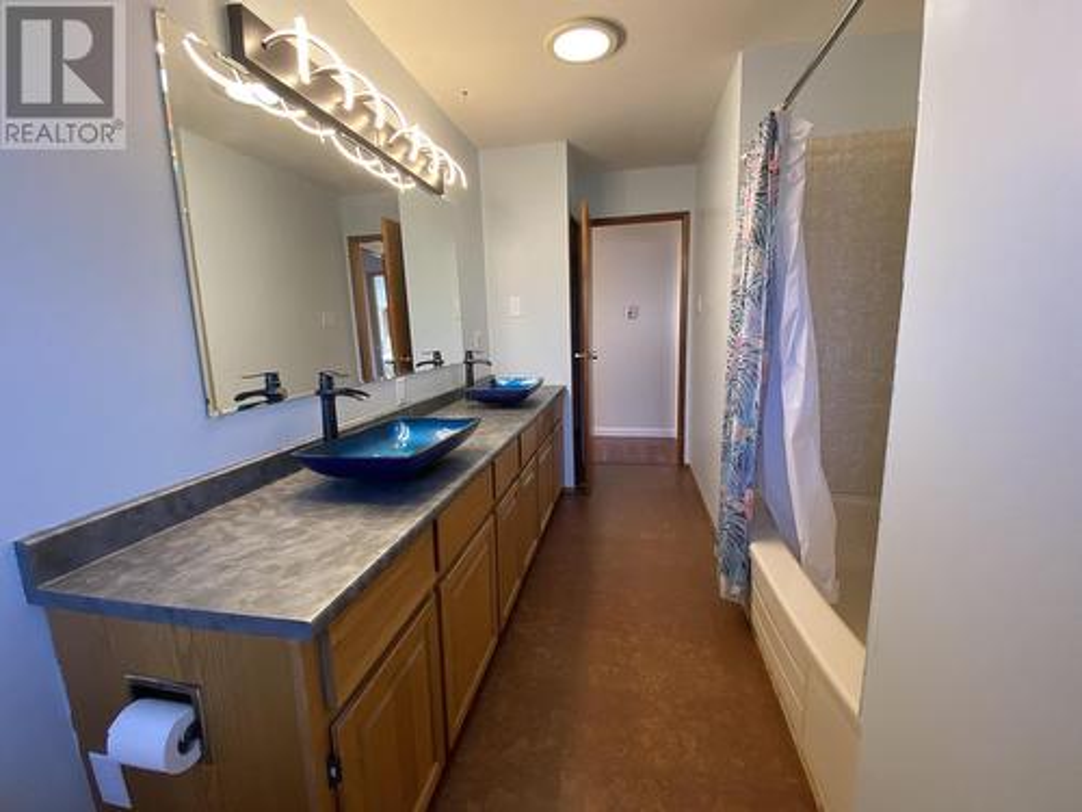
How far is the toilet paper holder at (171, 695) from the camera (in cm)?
79.0
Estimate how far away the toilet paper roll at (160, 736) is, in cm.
73.1
